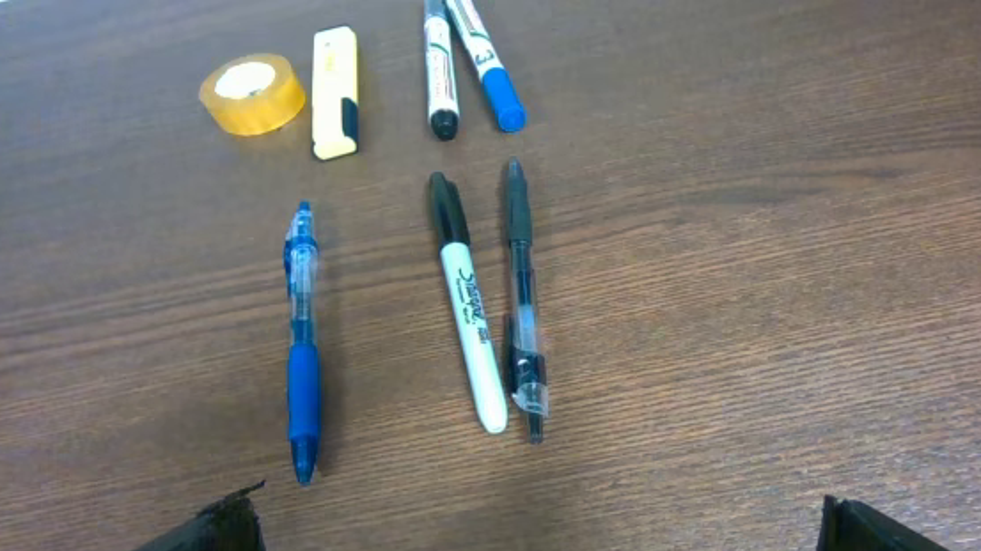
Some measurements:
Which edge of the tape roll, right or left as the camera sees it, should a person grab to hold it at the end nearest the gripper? right
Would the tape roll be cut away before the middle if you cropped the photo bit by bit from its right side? no
